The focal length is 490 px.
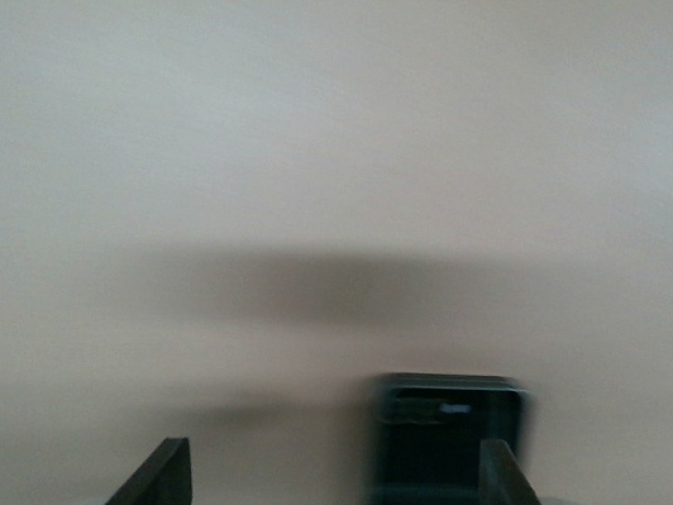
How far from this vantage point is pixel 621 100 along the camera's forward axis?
212mm

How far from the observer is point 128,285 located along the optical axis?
208 millimetres

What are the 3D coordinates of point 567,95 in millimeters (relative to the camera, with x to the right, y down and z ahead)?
(101, -69, 210)

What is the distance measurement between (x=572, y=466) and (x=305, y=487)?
5.32 inches

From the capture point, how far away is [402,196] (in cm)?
21.1

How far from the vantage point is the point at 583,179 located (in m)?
0.216

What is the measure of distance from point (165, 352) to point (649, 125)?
23.8 cm

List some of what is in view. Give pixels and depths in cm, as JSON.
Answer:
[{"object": "phone", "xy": [445, 480], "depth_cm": 22.1}]

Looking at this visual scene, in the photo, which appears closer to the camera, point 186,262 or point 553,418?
point 186,262

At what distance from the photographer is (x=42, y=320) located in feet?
0.681

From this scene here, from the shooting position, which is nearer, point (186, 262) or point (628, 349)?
point (186, 262)

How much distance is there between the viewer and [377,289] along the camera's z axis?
0.217 meters

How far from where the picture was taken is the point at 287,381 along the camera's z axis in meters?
0.221

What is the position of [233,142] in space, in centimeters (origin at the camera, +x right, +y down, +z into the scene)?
(-4.1, -4.4, 20.2)

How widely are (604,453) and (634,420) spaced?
0.023 metres

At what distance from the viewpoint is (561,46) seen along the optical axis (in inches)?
8.11

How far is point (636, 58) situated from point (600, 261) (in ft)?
0.299

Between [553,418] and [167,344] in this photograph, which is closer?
[167,344]
